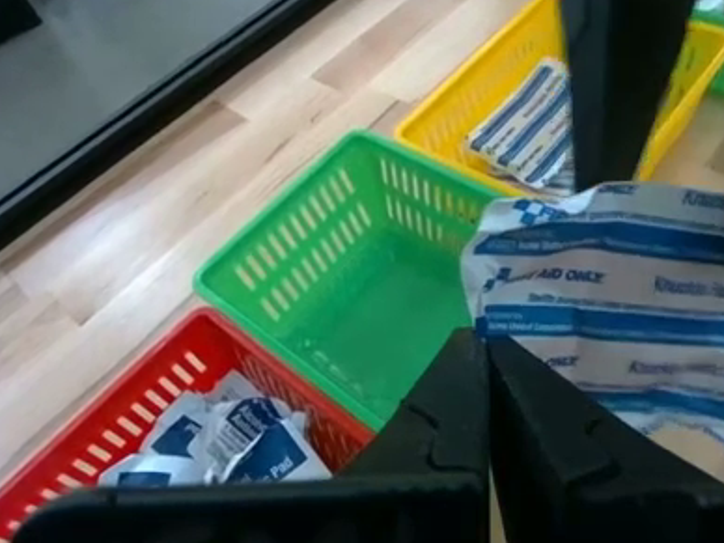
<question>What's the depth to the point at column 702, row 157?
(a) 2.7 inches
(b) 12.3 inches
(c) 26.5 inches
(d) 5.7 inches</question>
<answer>b</answer>
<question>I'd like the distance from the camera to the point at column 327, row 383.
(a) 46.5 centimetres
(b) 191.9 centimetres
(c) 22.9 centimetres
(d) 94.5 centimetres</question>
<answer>c</answer>
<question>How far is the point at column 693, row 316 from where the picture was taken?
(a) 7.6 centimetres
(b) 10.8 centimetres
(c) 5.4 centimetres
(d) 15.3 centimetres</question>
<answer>b</answer>
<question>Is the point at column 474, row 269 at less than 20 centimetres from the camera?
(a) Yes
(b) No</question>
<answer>a</answer>
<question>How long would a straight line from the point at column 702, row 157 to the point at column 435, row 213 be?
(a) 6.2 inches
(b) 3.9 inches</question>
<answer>a</answer>
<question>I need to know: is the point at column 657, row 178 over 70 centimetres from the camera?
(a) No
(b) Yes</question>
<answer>a</answer>
